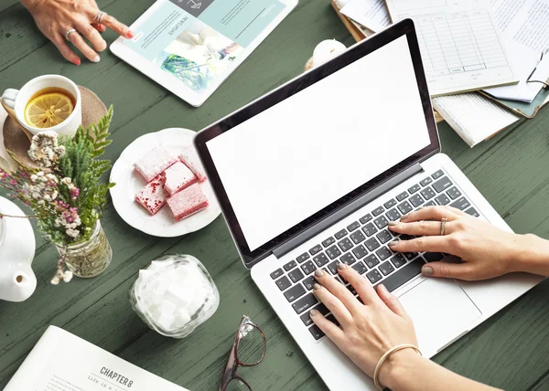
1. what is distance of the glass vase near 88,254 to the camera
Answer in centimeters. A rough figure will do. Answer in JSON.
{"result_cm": 108}
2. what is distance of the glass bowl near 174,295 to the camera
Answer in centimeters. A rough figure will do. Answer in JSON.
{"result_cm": 104}
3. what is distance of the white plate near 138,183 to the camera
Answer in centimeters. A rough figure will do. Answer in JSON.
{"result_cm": 117}
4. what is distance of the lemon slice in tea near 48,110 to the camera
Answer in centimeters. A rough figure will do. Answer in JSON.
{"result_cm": 115}
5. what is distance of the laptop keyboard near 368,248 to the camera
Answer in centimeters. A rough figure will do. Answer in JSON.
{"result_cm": 114}
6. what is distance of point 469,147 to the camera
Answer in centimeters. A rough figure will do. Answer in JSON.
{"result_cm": 124}
